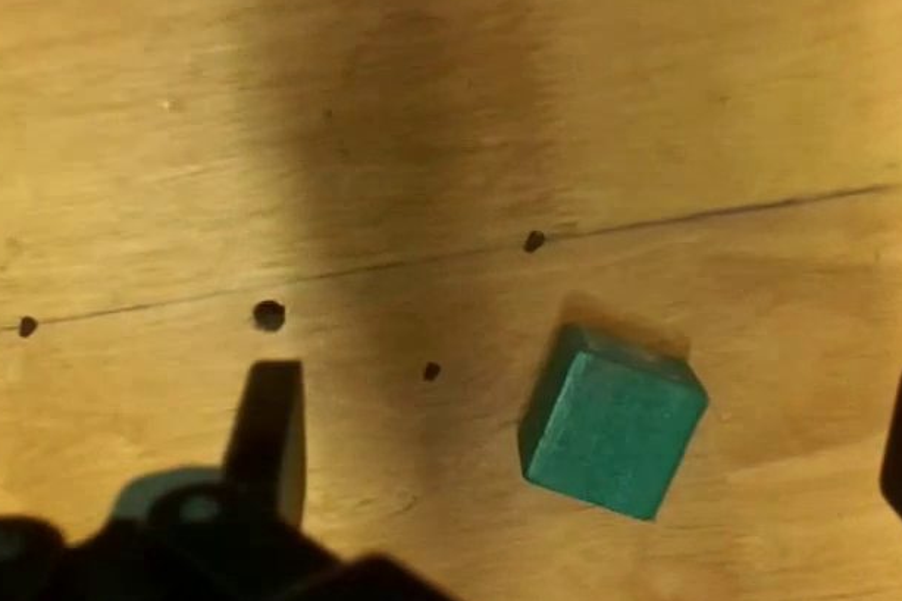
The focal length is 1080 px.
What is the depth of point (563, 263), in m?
0.305
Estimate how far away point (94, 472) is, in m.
0.323
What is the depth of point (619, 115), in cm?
29.5
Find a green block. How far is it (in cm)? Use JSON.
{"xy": [620, 397], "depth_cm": 29.1}
